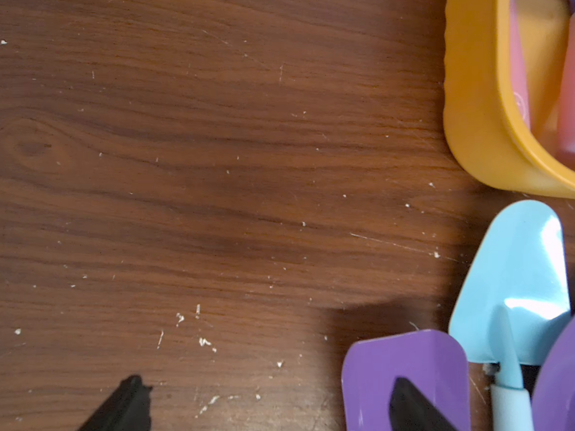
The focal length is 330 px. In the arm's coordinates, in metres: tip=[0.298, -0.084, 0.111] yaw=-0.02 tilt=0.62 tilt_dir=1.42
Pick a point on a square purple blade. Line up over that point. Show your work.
Square purple blade: pixel (403, 365)
Where the gripper would land: (248, 301)
Offset right in the picture ≈ 0.082 m
Offset up in the picture ≈ -0.029 m
Picture right, in the arm's axes = (cos(yaw), sin(yaw)) = (cos(-0.02), sin(-0.02)) = (1.000, -0.020)
Picture up, in the arm's axes = (-sin(yaw), cos(yaw)) = (0.020, 1.000)
Move = offset right * picture right + offset up * picture up = 0.082 * (1.000, -0.020) + (-0.029) * (0.020, 1.000) = (0.081, -0.031) m
New position = tip + move = (0.298, -0.084) + (0.081, -0.031) = (0.379, -0.115) m
Distance to move = sqrt(0.081^2 + (-0.031)^2) = 0.087 m
Lined up before moving (within 0.02 m)? 0.087 >= 0.02, so no
